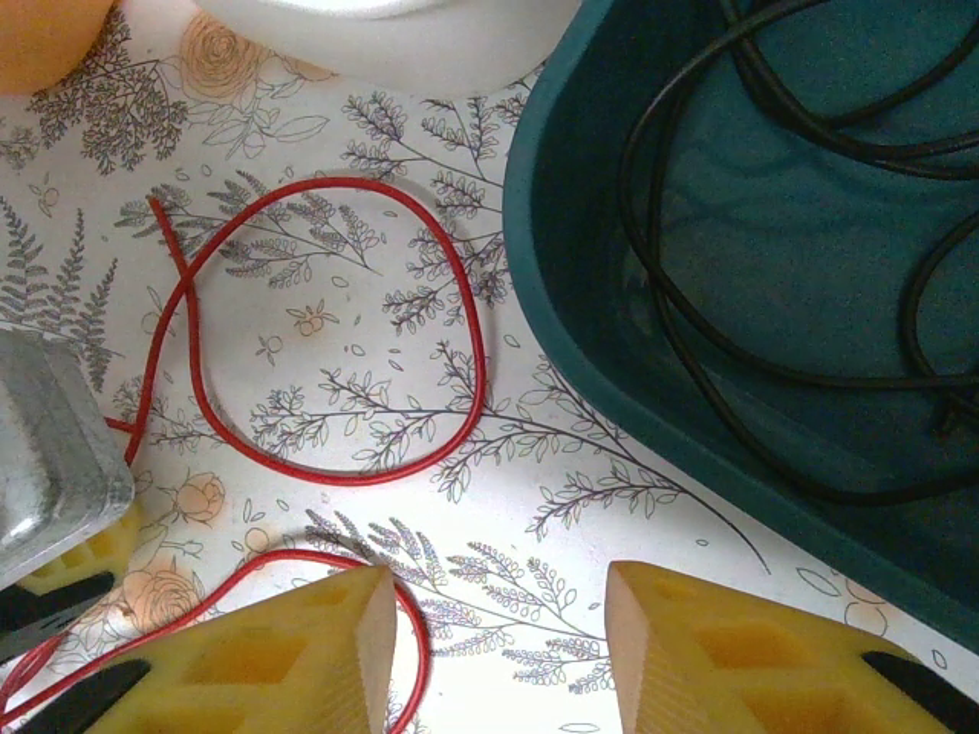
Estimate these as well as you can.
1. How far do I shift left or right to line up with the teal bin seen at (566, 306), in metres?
Right 0.013 m
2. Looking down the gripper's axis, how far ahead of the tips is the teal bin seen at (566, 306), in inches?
1.6 in
